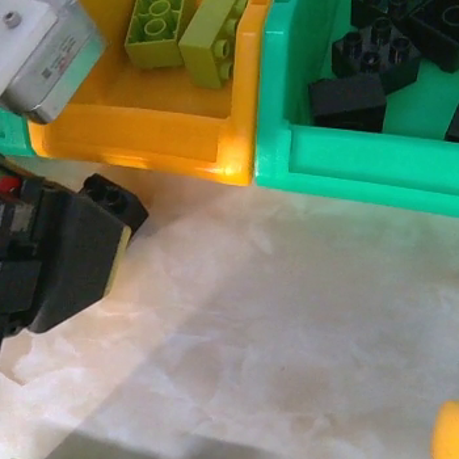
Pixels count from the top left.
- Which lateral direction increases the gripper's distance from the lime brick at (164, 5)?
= right
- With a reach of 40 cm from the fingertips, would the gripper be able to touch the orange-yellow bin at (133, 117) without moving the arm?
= yep
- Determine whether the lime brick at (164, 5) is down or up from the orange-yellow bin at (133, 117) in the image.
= up
